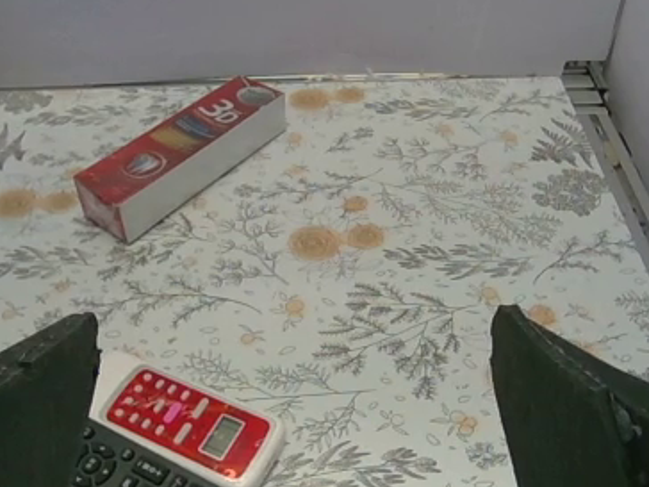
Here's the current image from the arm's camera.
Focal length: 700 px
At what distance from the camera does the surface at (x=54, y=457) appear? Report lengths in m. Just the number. 0.121
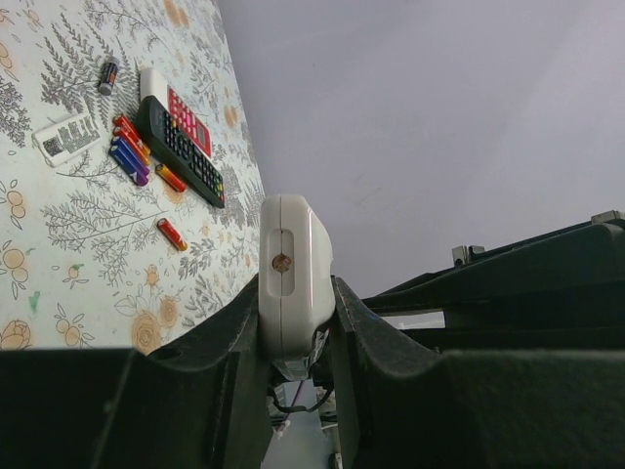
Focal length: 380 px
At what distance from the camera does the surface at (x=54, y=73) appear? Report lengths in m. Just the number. 0.275
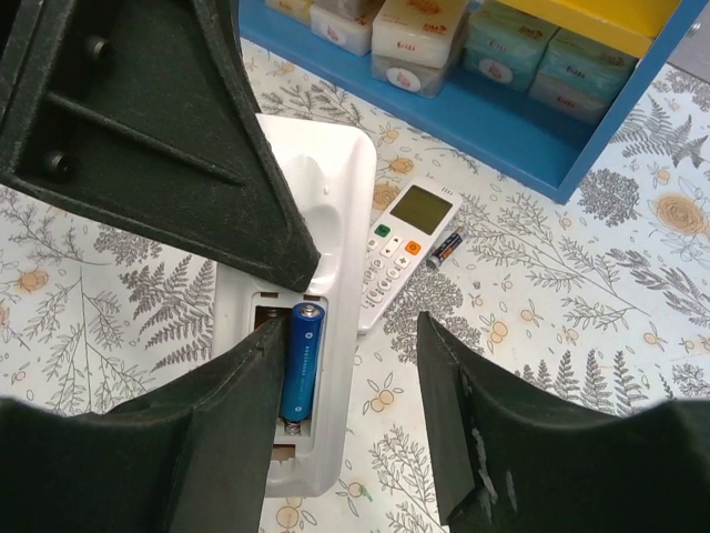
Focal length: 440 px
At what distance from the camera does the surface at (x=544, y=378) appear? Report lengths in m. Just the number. 0.293
